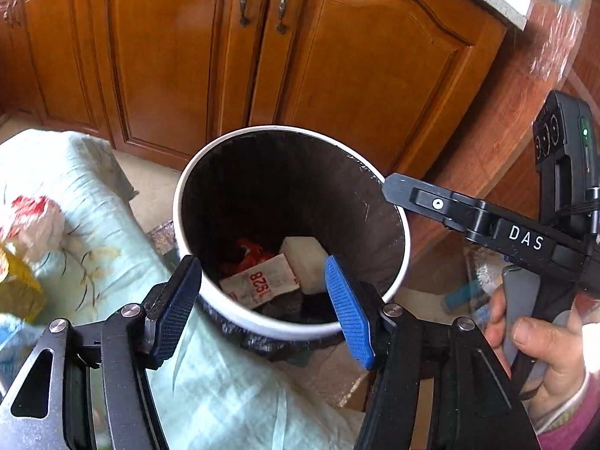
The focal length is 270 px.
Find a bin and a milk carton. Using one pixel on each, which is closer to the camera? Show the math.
Bin: at (397, 218), depth ~ 22.5 cm
Milk carton: at (261, 283), depth ~ 29.0 cm
Compare the depths: 22.5 < 29.0
Answer: bin
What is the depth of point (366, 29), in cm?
38.8
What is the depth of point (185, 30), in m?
0.47
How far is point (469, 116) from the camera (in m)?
0.49
